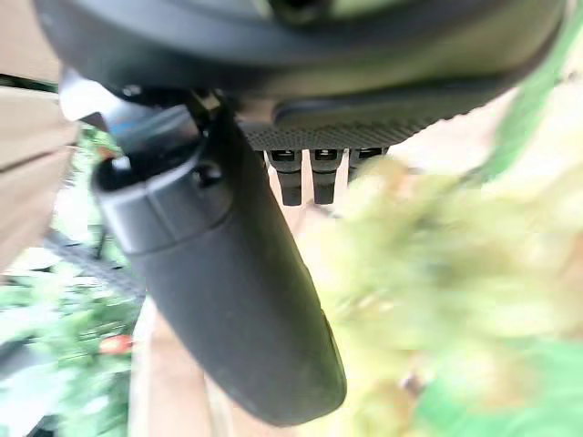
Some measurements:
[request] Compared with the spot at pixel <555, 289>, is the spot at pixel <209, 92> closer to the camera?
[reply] yep
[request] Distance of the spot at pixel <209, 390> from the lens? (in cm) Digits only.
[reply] 26.0
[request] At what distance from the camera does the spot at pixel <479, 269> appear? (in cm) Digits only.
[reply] 13.1
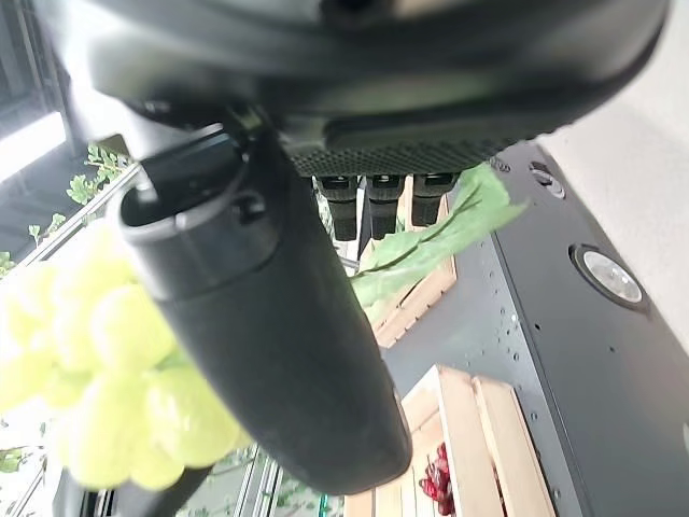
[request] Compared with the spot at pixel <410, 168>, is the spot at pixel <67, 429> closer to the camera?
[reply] nope
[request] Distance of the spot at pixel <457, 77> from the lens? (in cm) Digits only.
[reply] 4.4
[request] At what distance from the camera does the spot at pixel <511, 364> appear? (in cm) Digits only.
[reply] 52.6
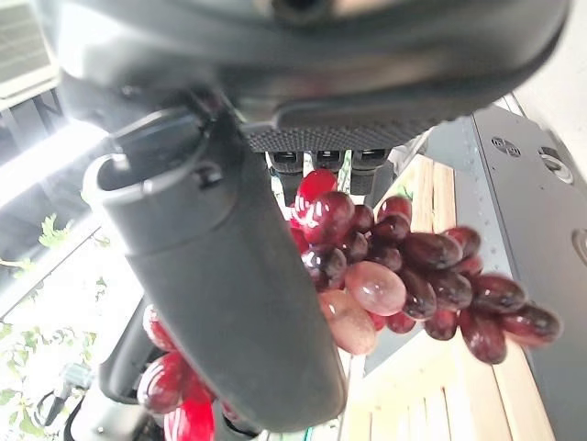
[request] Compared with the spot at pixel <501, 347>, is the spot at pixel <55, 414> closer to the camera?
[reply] nope
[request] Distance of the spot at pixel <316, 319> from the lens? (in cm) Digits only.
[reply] 7.5
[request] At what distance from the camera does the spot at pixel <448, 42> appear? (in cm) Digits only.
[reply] 4.1
